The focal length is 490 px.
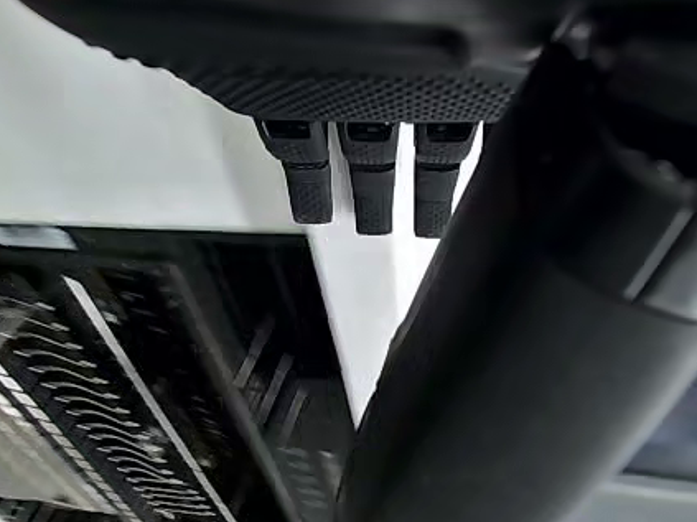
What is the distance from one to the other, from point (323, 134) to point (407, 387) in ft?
0.31

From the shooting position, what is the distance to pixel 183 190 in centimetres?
27.2

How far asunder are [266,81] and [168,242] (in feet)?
0.81

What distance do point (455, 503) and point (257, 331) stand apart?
29.3cm

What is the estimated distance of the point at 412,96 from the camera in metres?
0.07

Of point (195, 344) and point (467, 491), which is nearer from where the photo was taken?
point (467, 491)

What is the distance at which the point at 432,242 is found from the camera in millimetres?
233

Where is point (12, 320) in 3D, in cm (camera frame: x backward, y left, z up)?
(-38.4, 23.9, -4.2)

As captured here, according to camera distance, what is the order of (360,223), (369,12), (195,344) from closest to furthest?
(369,12), (360,223), (195,344)

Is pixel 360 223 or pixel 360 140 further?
pixel 360 223

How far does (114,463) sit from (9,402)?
5.18 inches

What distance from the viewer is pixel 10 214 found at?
318 mm

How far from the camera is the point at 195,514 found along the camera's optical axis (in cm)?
62.7

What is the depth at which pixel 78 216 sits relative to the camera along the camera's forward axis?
306 millimetres

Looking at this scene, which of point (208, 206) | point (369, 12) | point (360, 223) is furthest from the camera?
point (208, 206)

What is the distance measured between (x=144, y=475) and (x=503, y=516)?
592 mm

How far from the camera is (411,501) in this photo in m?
0.07

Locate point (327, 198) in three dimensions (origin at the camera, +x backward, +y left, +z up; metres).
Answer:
(-0.181, 0.007, 0.023)

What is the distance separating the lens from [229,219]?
0.28m

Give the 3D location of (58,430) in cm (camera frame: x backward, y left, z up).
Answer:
(-48.6, 26.4, -15.6)

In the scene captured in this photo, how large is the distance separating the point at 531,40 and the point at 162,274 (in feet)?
1.02

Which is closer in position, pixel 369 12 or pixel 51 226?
pixel 369 12

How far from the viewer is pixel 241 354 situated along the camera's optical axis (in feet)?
1.20
